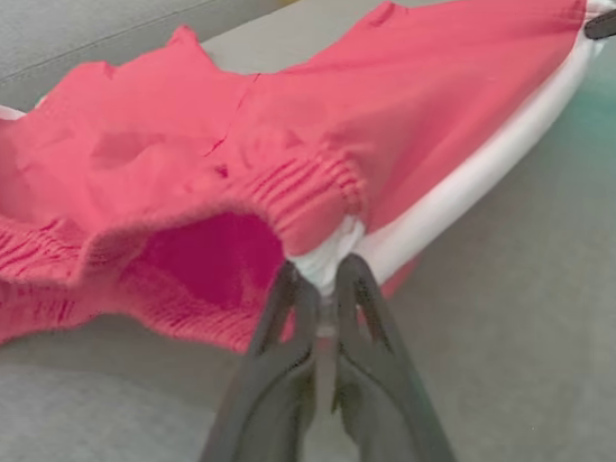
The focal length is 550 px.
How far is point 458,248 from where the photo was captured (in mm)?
237

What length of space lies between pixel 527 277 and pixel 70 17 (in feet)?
1.50

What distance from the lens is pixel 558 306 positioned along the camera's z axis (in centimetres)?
21.8

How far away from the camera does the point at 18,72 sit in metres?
0.46

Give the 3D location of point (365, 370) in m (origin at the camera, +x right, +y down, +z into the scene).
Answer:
(0.008, 0.020, 0.080)

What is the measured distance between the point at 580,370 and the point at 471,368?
4.1 centimetres

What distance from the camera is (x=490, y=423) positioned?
0.598ft

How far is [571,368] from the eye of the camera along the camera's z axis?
19.8 centimetres

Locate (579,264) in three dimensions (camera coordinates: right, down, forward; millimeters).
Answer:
(118, 14, 234)

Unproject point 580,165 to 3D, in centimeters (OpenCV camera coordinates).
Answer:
(14.5, -3.5, 28.7)

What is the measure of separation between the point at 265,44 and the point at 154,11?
193 millimetres

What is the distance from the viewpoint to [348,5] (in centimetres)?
46.9

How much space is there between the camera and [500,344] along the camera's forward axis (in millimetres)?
204

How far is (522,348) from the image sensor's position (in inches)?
7.98

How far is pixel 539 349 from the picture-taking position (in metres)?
0.20
